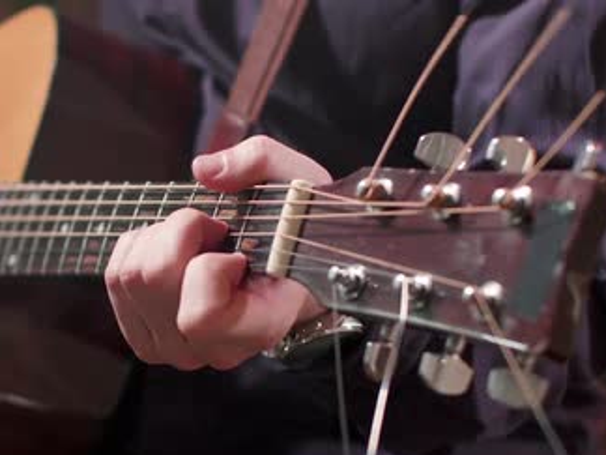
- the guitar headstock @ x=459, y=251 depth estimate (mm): 935
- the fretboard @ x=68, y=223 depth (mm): 1193
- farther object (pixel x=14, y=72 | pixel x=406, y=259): pixel x=14, y=72
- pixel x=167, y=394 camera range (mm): 1306
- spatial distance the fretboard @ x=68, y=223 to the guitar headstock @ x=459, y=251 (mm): 336
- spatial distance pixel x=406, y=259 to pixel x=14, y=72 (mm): 527
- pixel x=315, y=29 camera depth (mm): 1166
